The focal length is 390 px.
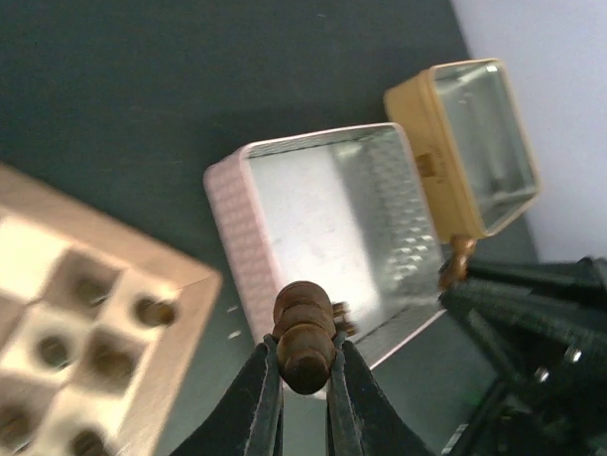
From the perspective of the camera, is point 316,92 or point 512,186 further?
point 512,186

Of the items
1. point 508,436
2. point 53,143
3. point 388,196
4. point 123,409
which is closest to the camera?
point 123,409

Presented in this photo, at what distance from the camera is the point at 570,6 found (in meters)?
0.508

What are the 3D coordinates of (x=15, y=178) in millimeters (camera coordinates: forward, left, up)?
(184, 138, 24)

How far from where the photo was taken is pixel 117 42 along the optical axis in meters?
0.249

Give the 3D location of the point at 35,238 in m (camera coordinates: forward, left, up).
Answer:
(0.186, 0.129, -0.005)

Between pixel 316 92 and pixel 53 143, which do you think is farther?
pixel 316 92

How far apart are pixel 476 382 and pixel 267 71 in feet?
1.306

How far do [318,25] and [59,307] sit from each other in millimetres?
325

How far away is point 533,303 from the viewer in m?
0.190

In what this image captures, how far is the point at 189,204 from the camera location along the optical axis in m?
0.263

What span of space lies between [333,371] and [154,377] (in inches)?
6.65

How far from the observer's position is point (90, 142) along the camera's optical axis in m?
0.230

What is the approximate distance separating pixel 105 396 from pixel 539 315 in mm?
216

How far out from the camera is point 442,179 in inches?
15.53

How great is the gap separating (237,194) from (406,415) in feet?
0.870

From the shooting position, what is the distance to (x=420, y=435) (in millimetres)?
370

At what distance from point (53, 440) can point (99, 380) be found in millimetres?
30

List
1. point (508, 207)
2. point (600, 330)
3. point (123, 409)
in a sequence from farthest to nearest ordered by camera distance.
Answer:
point (508, 207) → point (123, 409) → point (600, 330)

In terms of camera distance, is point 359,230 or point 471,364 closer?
point 359,230

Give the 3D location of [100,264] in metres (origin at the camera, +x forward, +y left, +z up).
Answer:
(0.201, 0.105, -0.019)

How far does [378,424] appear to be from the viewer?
56 mm

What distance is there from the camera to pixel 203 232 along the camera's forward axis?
0.266 metres
